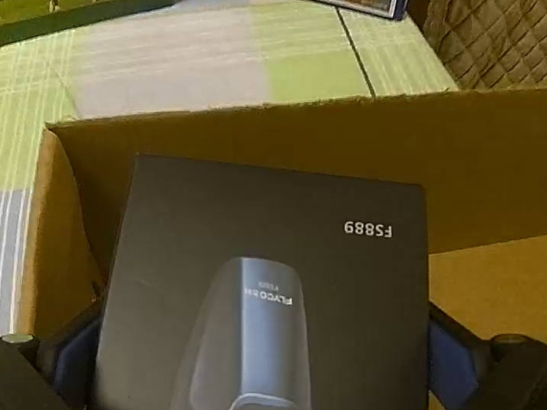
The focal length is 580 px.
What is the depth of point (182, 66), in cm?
41.0
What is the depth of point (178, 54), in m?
0.418
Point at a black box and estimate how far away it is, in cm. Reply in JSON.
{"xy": [265, 319], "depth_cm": 10.8}
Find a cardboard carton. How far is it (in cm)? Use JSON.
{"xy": [521, 173], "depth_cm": 26.9}
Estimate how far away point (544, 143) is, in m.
0.254
